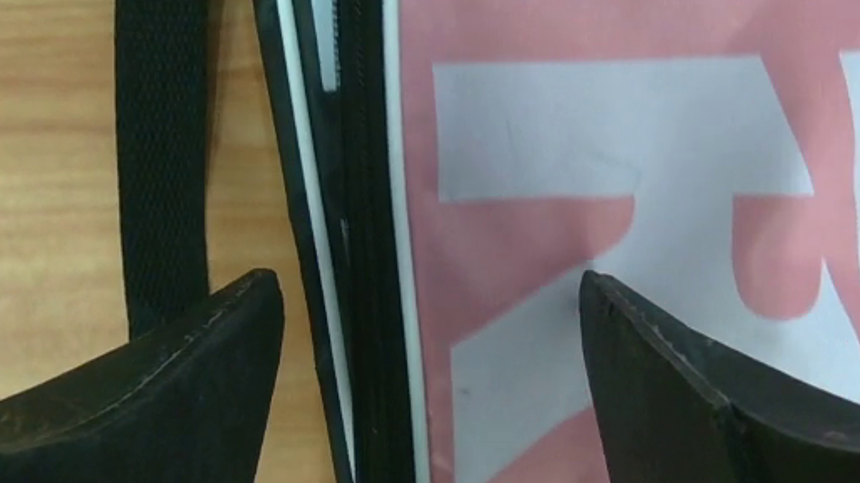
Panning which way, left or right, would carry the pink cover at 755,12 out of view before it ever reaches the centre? left
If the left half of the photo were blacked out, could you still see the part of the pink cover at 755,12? yes
